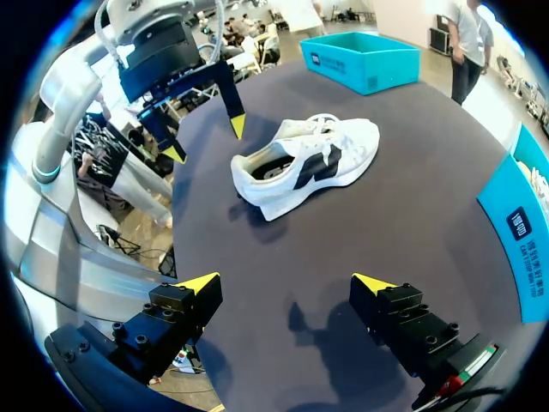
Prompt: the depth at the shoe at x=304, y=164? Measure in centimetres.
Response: 26.0 cm

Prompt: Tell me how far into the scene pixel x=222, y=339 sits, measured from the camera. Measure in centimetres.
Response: 25.1 cm

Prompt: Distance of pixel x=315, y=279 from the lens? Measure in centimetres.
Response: 26.0 cm

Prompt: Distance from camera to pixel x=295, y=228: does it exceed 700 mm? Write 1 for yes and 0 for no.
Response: 0

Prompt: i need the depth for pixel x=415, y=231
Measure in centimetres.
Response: 24.0 cm

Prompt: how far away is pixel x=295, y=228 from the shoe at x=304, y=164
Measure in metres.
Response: 0.110 m

